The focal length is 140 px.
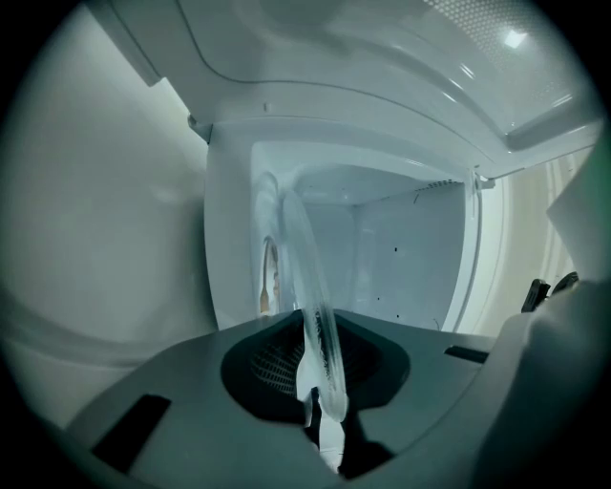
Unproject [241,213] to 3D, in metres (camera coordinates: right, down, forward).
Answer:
(-0.045, -0.020, 0.092)

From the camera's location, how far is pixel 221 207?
0.088m

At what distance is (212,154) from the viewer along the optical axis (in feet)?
0.261

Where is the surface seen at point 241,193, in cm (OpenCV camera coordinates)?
(-4.4, -3.3, 8.9)

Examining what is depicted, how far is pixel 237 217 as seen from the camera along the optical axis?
9.2 cm

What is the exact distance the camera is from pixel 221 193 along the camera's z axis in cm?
8.6

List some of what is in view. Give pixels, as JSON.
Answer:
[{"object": "plate", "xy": [305, 277]}]

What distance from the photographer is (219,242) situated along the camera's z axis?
93 mm

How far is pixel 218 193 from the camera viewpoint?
0.281ft

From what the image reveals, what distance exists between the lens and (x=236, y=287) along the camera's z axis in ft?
0.339

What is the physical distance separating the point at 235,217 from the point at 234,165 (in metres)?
0.035

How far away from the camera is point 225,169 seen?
0.273ft

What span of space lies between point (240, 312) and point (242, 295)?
0.051 ft
